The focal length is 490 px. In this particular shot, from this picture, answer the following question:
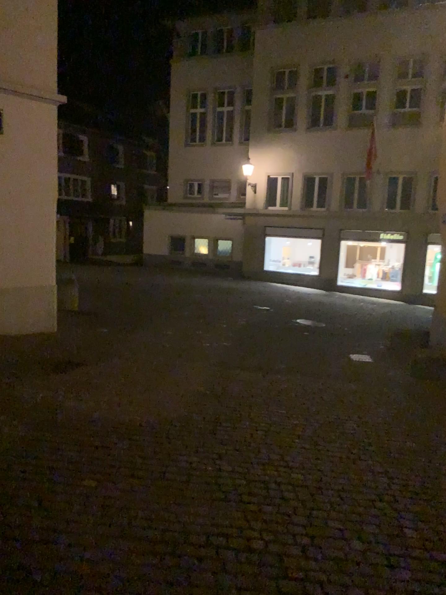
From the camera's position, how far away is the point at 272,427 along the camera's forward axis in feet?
14.7

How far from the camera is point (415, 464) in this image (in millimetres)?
3883

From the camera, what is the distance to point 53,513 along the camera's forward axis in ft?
9.06

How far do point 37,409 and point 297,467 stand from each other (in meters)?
2.32

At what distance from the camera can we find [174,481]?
326 cm

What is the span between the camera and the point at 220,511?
2.93 m

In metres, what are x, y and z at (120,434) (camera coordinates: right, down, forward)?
(-0.82, 1.16, 3.98)

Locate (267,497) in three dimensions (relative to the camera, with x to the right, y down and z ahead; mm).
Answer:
(287, 1316, 3154)

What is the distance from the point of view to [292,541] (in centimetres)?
268

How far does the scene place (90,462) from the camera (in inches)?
135

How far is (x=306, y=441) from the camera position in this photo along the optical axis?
419cm

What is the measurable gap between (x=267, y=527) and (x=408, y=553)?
2.53 feet

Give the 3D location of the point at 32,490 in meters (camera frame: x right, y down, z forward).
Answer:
(-1.15, 1.21, 3.00)

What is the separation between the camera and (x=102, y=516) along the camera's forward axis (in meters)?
2.77
